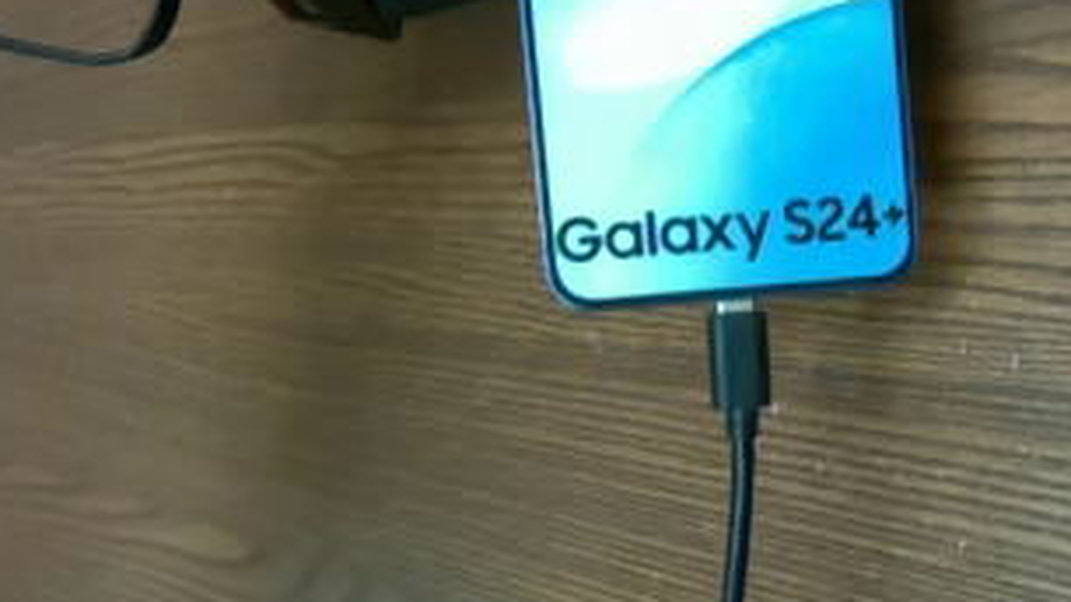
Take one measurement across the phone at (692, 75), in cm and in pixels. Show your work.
Actual size: about 7.3 cm
Edge pixels: (532, 89), (906, 57)
Size in the image = sqrt((906 - 532)^2 + (89 - 57)^2) = 375 px
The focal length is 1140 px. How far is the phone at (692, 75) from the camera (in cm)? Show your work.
Distance = focal length * actual size / size in the image = 1140 * 7.3 / 375 = 22.2 cm
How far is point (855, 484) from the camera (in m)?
0.28
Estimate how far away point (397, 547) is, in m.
0.39
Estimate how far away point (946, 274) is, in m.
0.26
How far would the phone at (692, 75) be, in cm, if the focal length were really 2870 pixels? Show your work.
Distance = focal length * actual size / size in the image = 2870 * 7.3 / 375 = 55.9 cm
